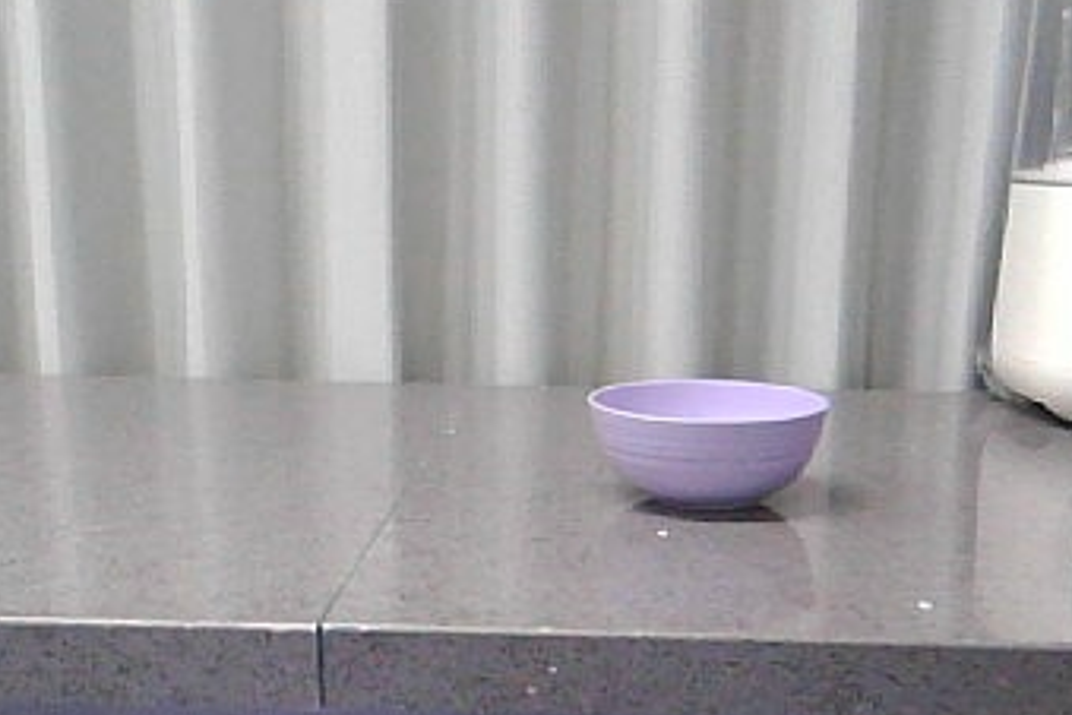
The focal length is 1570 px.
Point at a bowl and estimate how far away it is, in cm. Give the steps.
Pixel: (703, 441)
Endpoints: (602, 444), (814, 444)
Size in pixels = 814 - 602 = 212 px
True size ~ 11.4 cm
Distance = focal length * true size / size in pixels = 1570 * 11.4 / 212 = 84.4 cm
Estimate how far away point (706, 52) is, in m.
1.21
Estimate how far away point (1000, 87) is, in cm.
120.2
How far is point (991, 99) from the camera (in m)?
1.21
